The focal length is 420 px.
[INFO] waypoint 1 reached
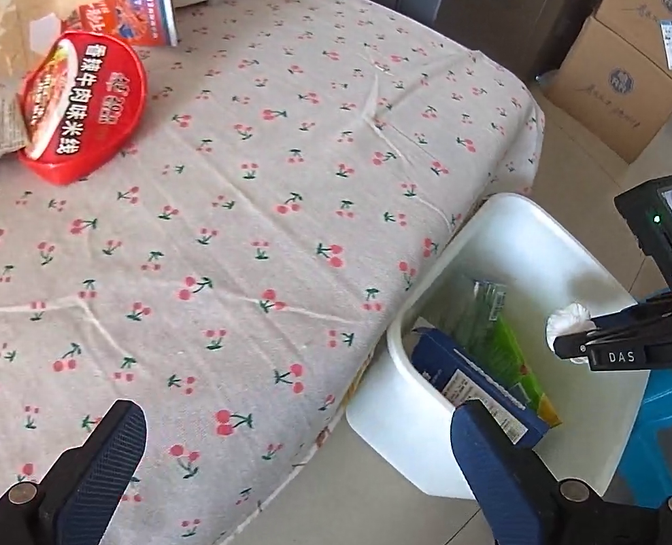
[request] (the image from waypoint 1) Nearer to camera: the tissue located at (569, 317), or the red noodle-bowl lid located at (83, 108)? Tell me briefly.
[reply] Should be the red noodle-bowl lid.
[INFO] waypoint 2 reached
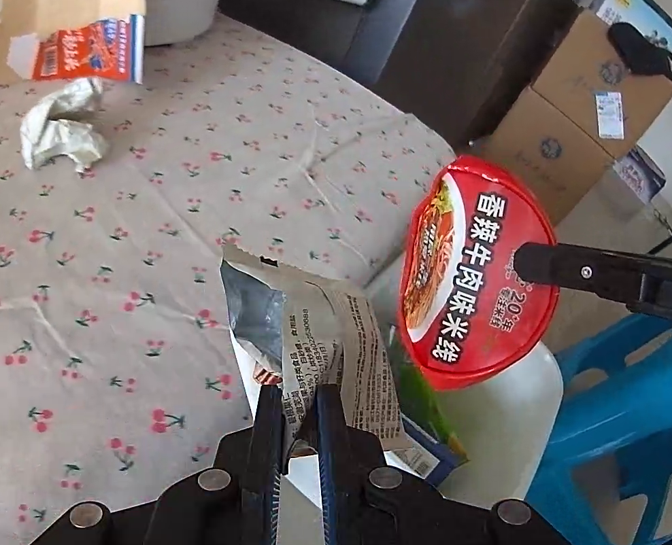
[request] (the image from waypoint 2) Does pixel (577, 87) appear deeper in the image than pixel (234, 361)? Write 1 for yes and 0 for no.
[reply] 1
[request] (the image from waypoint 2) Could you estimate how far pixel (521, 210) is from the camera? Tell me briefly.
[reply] Close to 6.7 inches.
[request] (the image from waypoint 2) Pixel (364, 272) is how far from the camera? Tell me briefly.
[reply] About 11.9 inches from the camera.
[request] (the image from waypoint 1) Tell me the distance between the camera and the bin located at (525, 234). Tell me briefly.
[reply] Somewhere near 14.9 inches.
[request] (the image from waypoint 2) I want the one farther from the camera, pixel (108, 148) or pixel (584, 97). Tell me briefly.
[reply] It's pixel (584, 97).
